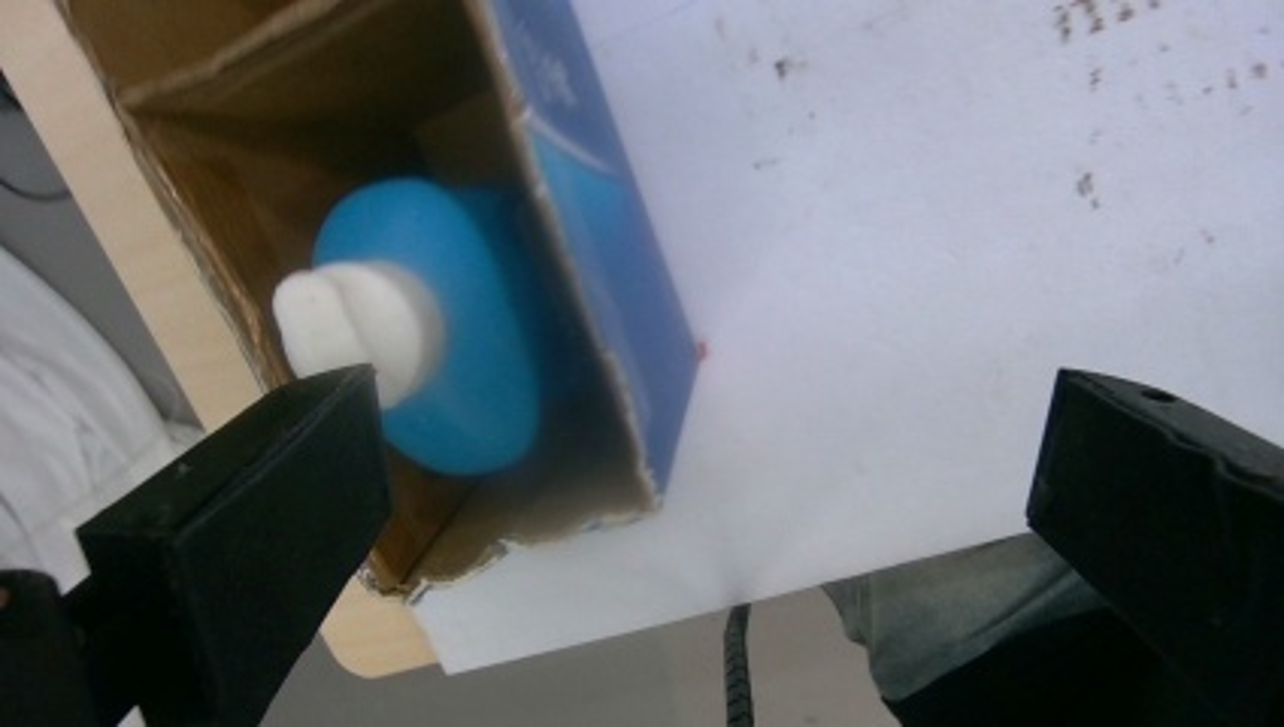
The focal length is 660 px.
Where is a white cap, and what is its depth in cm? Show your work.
Location: (416, 343)
Opposite edges: (283, 334), (443, 334)
Apparent size = 443 - 283 = 160 px
True size ≈ 3.4 cm
Distance = focal length · true size / apparent size = 660 · 3.4 / 160 = 14.0 cm
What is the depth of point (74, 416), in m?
1.153
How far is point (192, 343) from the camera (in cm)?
39.1
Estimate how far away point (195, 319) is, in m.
0.385
